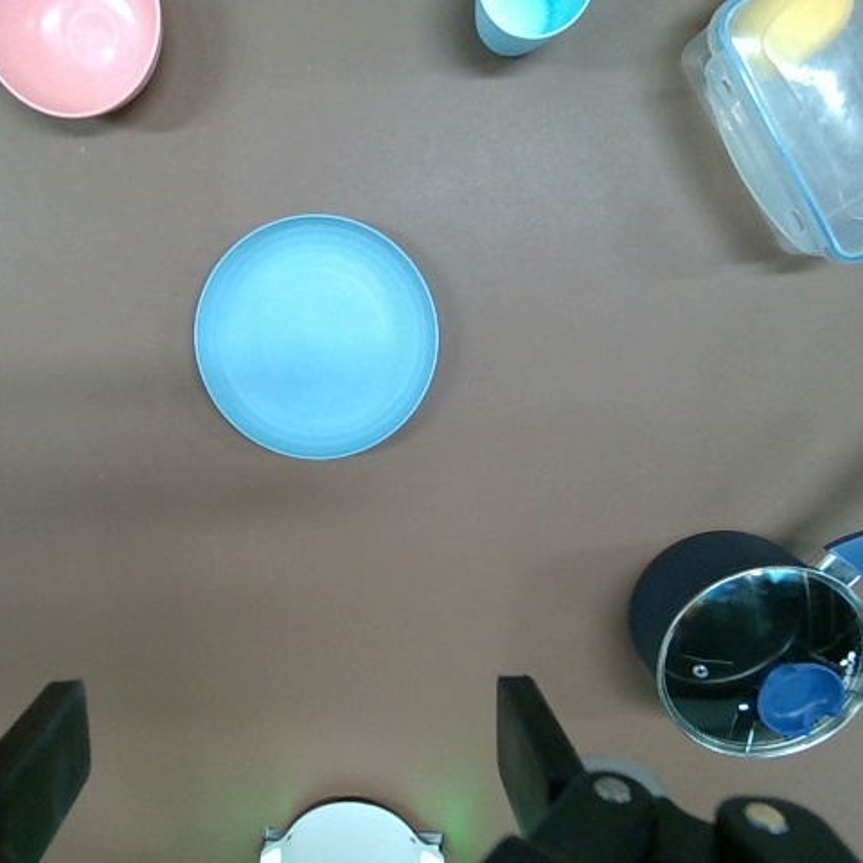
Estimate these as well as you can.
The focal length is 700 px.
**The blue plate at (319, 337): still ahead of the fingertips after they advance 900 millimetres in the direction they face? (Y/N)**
N

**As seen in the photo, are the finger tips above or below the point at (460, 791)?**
above

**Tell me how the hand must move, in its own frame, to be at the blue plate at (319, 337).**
left: 3 millimetres, up: 92 millimetres, forward: 439 millimetres

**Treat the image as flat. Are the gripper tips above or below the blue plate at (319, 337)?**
below

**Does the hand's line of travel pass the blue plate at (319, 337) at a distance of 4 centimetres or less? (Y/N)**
N

